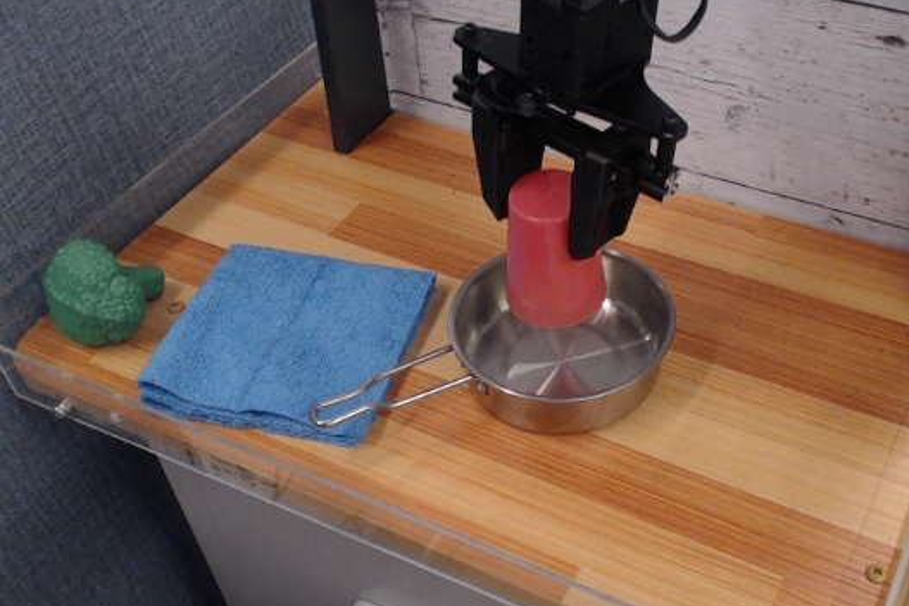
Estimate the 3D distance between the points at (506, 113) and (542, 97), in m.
0.028
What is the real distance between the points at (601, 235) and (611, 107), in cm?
5.2
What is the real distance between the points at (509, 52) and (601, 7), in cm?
5.0
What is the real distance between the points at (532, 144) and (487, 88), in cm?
3.4
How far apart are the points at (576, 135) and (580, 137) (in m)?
0.002
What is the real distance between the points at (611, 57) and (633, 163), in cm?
3.8
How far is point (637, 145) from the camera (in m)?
0.376
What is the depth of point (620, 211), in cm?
40.9
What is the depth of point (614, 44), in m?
0.367
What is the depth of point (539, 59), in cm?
36.6
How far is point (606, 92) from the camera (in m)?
0.371
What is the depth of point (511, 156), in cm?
41.2
